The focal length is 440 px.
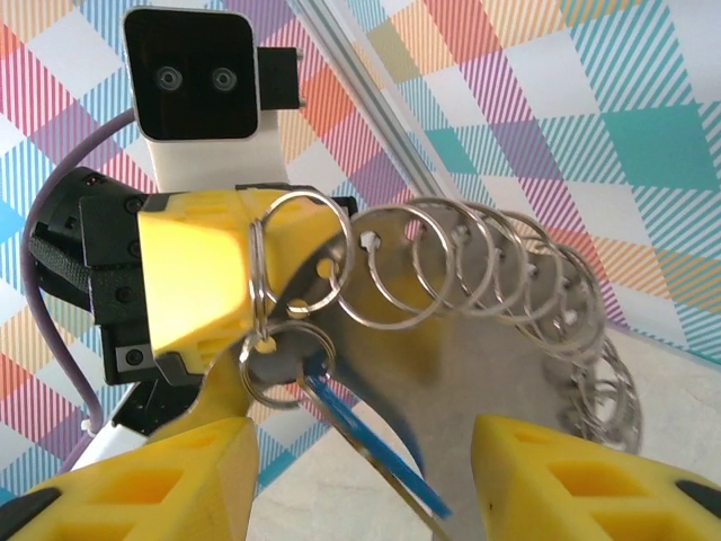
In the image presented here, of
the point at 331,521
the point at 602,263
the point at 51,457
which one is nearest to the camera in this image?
the point at 602,263

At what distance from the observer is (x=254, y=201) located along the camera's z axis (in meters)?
0.121

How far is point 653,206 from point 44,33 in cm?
80.1

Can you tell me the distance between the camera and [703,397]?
508 mm

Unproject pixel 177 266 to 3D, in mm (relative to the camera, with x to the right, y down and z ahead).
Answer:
(-39, -1, 96)

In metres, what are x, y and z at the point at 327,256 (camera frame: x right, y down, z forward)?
(-0.006, -0.003, 0.094)

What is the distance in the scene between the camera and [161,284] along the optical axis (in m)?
0.099

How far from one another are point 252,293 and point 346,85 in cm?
75.6

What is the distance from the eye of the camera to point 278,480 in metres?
0.826

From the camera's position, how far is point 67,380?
72.4 centimetres

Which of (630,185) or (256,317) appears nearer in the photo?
(256,317)

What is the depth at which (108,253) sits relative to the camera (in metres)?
0.147

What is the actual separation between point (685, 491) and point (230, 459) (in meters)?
0.070

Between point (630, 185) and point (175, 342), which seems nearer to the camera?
point (175, 342)

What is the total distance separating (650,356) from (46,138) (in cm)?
89.7

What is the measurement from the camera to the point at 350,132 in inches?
31.21

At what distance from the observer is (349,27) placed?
69.5 centimetres

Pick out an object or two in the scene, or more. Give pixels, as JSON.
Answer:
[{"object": "keyring", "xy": [581, 338]}, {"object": "little blue key", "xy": [377, 442]}]
